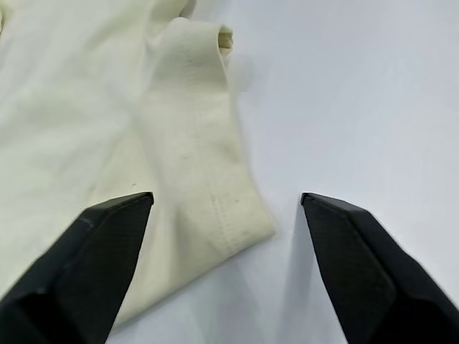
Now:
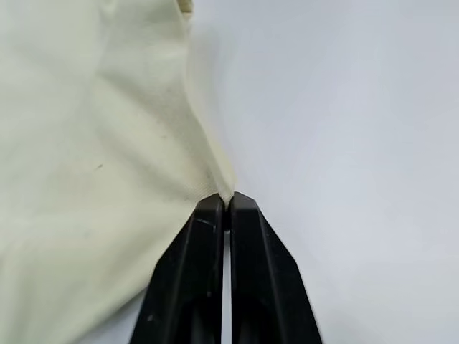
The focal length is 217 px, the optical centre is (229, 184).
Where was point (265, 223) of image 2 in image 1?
on the gripper
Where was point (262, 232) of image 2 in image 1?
on the gripper
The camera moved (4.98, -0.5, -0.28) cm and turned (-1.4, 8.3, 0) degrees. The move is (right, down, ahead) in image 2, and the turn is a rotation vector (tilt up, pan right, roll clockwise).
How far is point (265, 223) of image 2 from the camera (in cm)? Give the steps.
In image 1: it moves with the camera, so can't triangulate
Estimated depth ~ 7.2 cm
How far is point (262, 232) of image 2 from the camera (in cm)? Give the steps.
In image 1: it moves with the camera, so can't triangulate
Estimated depth ~ 6.8 cm
